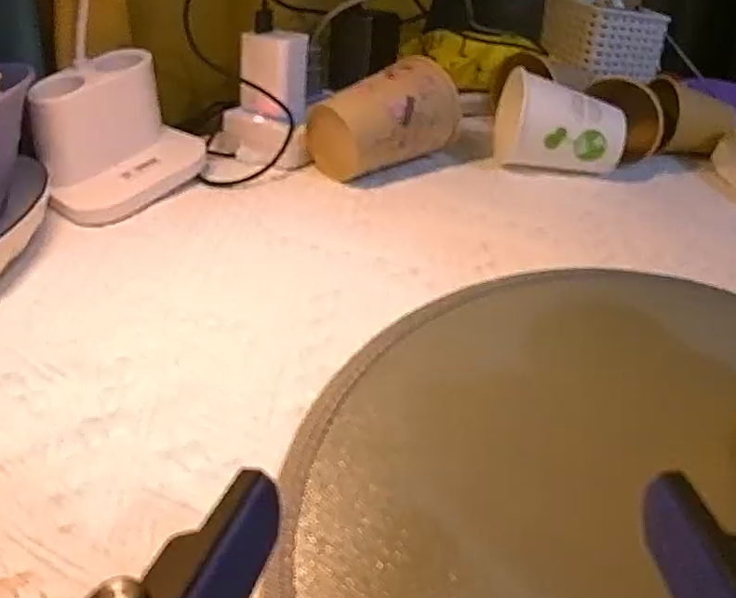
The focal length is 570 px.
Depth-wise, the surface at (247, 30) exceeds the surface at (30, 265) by eleven centimetres.
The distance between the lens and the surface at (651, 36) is forty-seven centimetres.
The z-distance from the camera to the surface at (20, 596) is fourteen centimetres.
